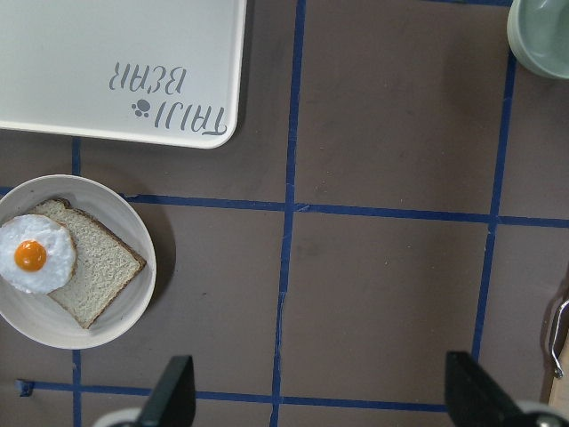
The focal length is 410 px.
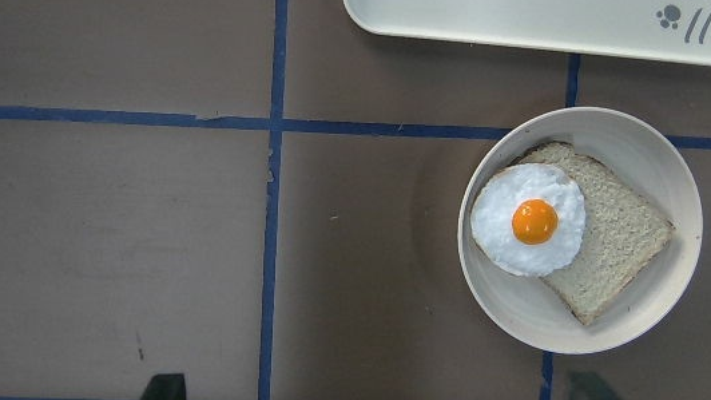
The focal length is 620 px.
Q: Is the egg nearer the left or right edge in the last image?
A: Right.
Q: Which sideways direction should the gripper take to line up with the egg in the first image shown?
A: Left.
